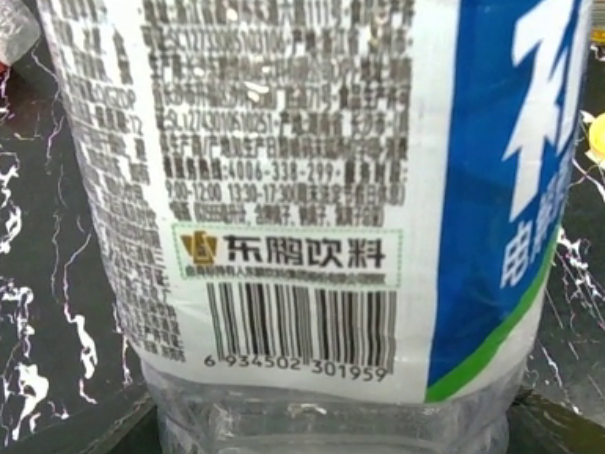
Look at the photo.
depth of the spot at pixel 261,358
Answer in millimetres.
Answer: 76 millimetres
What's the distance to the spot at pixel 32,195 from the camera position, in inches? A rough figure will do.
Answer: 22 inches
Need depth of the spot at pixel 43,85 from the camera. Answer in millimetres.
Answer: 599 millimetres
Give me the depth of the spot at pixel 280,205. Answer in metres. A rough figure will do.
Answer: 0.06 metres
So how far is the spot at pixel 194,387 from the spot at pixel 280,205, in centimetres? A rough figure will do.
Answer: 3 centimetres
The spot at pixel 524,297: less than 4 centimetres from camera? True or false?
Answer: false
